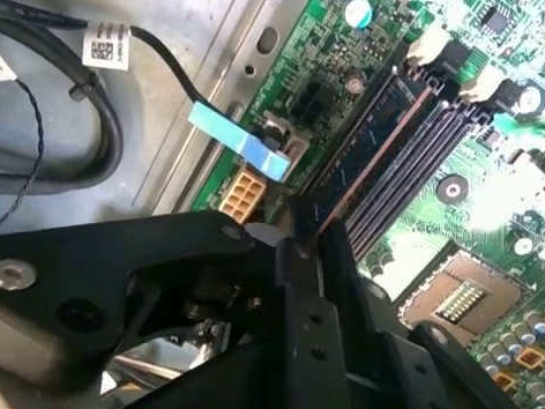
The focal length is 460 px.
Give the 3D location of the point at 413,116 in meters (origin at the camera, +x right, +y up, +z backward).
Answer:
(0.047, 0.029, -0.152)

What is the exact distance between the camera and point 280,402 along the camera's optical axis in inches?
2.58

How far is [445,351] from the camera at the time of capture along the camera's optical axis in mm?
99

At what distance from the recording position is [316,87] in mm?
153

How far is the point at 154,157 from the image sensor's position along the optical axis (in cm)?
18.4

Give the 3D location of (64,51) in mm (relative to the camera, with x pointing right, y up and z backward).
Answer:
(-68, 50, -153)

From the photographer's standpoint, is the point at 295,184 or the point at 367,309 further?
the point at 295,184

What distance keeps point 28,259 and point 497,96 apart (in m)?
0.143

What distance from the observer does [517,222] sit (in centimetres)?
17.4

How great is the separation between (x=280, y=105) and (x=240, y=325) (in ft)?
0.266

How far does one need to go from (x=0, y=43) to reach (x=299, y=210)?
0.119 m

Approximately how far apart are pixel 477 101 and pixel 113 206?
0.482ft

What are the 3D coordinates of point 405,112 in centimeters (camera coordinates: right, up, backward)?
(4.4, 3.0, -15.1)

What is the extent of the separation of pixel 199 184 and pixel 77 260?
0.102 metres

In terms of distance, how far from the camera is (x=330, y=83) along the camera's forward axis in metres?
0.152

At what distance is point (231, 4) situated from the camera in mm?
156

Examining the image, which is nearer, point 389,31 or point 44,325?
point 44,325

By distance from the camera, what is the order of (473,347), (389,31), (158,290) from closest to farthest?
(158,290) < (389,31) < (473,347)

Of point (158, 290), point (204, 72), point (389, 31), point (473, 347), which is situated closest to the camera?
point (158, 290)

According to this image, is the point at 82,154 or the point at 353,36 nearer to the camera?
the point at 353,36

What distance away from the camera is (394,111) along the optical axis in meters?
0.152

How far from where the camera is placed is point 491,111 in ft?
0.496
